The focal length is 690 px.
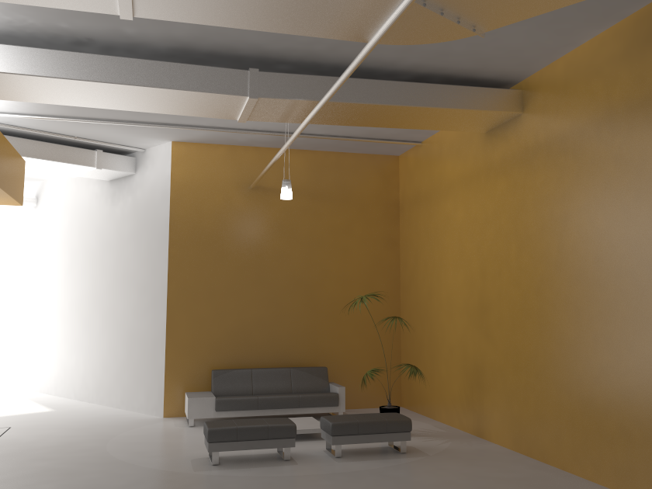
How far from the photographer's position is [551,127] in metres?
7.67

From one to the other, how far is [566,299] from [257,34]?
4.29 meters

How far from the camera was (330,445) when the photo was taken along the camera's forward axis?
28.0ft

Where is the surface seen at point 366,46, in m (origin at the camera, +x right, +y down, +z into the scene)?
(0.32, -1.56, 5.38)

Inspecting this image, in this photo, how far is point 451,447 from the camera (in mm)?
8617

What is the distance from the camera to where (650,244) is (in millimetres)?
6091

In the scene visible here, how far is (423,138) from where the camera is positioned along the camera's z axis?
36.9 feet

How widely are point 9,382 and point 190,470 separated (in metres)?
9.95

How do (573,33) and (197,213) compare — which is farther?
(197,213)

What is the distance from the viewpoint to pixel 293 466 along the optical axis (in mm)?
7700

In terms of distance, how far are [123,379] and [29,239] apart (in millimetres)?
5190

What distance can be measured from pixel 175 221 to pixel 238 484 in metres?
5.56

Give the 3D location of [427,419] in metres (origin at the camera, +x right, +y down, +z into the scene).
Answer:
(1.58, 2.73, 10.77)

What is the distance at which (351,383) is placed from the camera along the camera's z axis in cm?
1196

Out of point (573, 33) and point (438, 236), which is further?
point (438, 236)

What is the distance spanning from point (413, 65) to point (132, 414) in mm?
7425

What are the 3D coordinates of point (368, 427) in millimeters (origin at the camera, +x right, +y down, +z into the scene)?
(501, 2150, 8160)

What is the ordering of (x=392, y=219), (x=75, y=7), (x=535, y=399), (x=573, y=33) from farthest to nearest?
(x=392, y=219)
(x=535, y=399)
(x=573, y=33)
(x=75, y=7)

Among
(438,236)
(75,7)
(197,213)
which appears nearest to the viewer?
(75,7)

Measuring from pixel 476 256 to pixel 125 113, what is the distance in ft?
17.6

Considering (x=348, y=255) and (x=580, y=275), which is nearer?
(x=580, y=275)

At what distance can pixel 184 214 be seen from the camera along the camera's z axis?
1151 cm

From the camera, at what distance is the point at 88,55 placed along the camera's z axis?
23.3 ft
